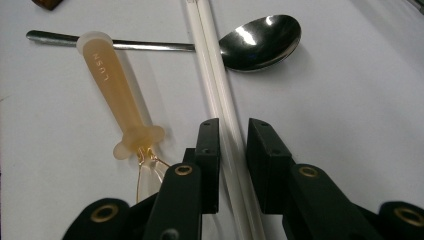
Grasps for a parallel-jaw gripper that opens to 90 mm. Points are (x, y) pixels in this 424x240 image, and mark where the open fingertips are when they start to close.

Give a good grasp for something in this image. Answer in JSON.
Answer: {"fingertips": [[254, 6], [262, 108]]}

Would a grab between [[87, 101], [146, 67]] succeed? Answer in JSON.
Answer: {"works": true}

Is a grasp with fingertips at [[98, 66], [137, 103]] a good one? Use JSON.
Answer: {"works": false, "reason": "too_narrow"}

